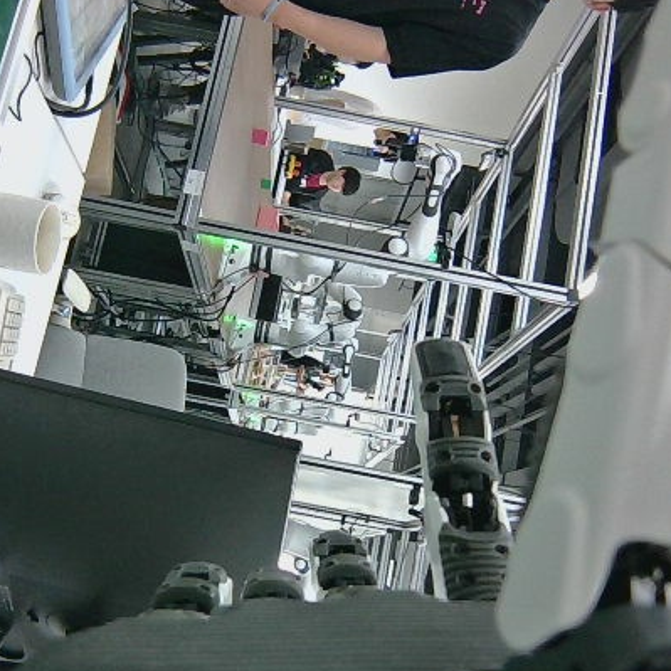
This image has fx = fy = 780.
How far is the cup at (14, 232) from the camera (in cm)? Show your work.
Physical size: about 8.0 cm
Endpoints: (8, 268), (22, 197)
Apparent size = sqrt((22 - 8)^2 + (268 - 197)^2) = 72 px
Distance from the camera = focal length * physical size / apparent size = 780 * 8.0 / 72 = 86.7 cm
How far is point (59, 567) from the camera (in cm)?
63.7
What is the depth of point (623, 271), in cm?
9.4
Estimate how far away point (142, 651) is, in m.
0.107
